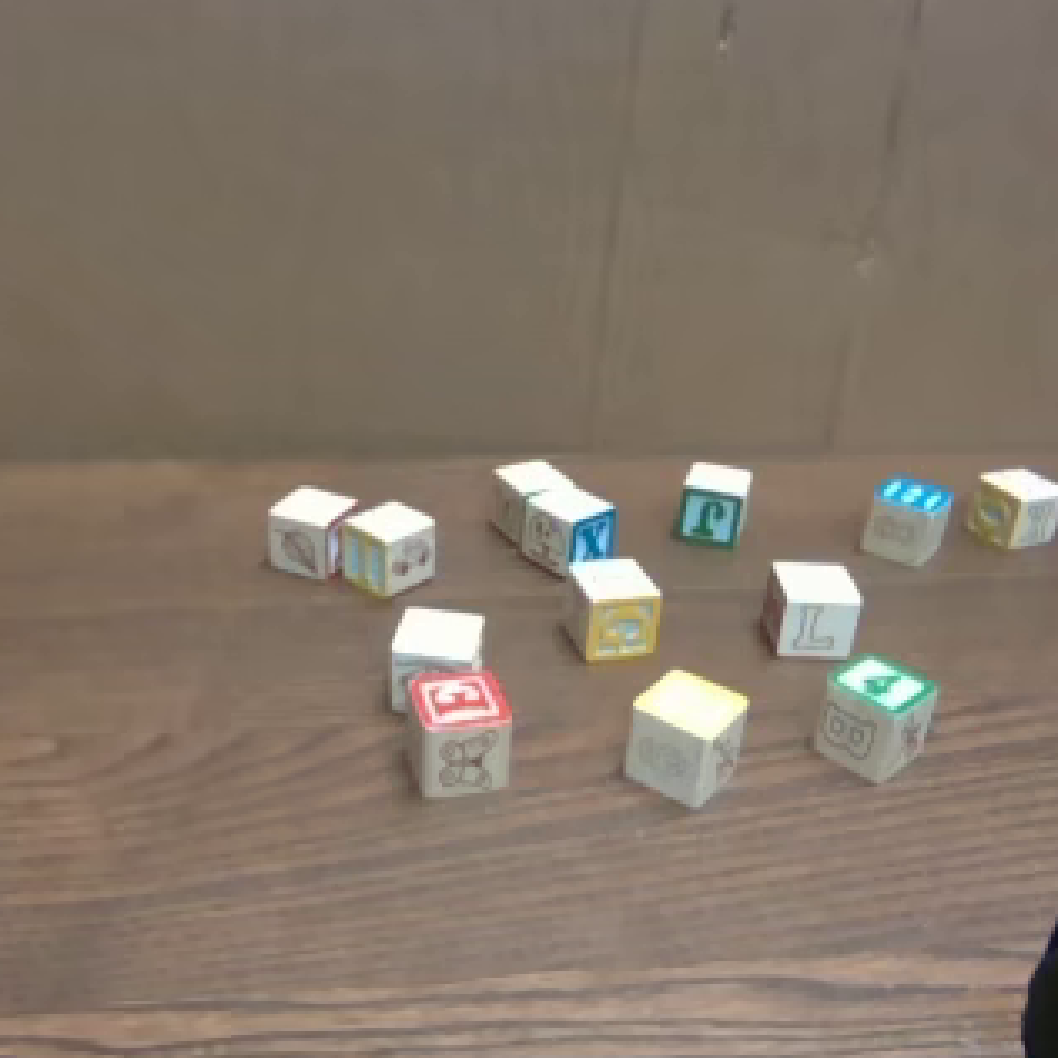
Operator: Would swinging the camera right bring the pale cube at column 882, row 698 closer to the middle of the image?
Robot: Yes
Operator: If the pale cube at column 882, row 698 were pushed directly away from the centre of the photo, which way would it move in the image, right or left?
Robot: Right
